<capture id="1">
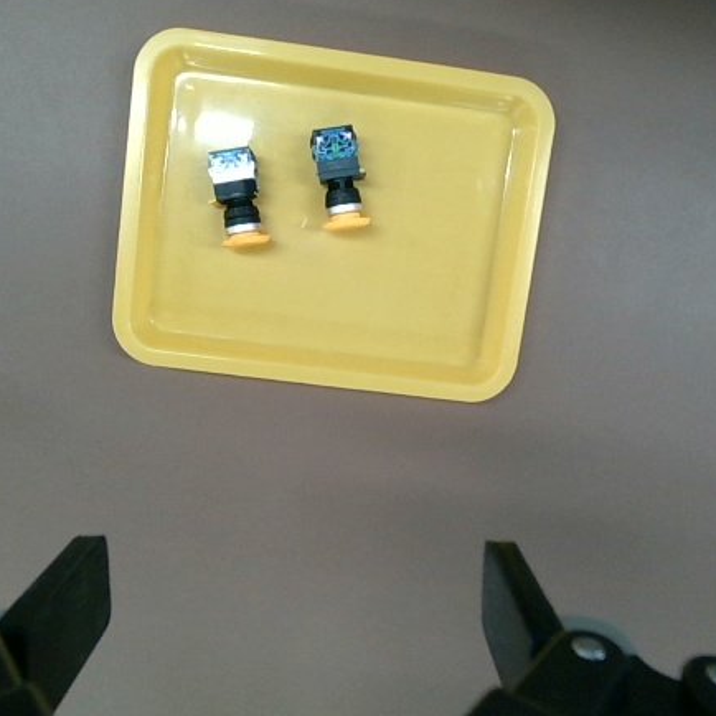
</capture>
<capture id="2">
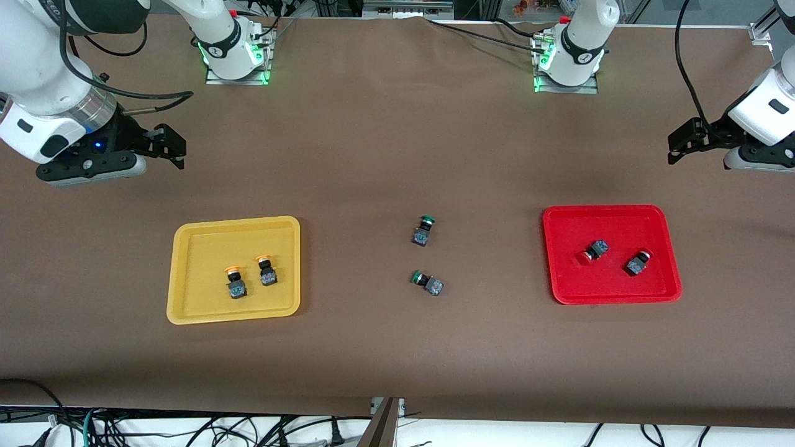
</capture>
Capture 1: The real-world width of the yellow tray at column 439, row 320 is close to 0.338 m.
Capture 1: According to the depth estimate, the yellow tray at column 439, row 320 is 0.551 m from the camera.
